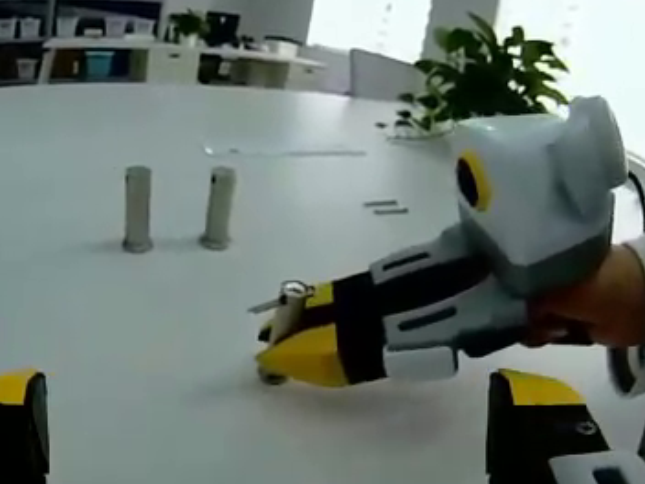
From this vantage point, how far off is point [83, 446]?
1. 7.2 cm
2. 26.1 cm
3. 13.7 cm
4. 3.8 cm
3. 13.7 cm
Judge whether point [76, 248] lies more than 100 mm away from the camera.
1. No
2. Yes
2. Yes
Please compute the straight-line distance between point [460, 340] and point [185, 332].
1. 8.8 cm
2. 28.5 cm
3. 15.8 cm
3. 15.8 cm
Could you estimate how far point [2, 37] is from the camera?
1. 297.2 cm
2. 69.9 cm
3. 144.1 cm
1. 297.2 cm
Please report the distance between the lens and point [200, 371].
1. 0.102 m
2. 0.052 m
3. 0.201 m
3. 0.201 m
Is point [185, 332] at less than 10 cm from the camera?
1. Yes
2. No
2. No
